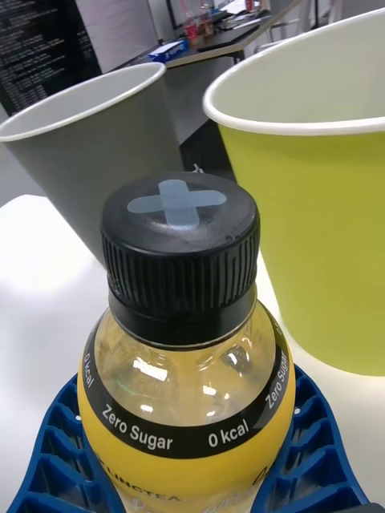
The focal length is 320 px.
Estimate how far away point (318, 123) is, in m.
0.12
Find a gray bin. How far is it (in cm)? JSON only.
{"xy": [80, 147], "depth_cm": 29.9}
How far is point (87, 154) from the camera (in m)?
0.30
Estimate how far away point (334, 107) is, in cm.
26.6
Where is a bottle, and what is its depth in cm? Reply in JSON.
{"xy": [184, 381], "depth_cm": 8.1}
